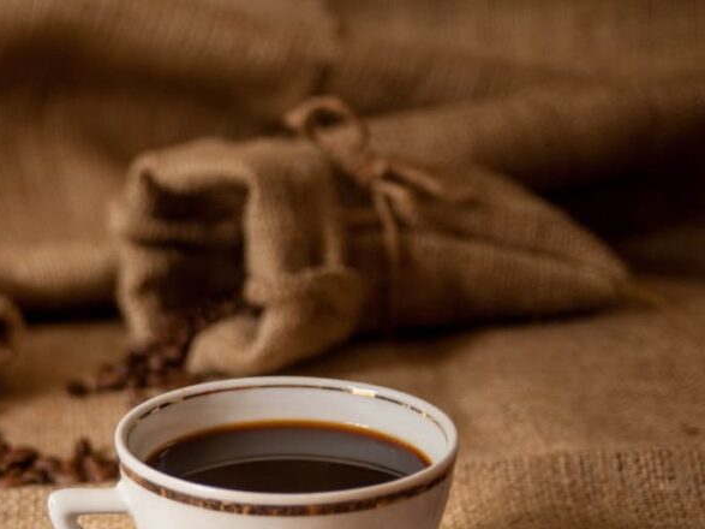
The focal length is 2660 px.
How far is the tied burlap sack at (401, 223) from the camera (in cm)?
104.1
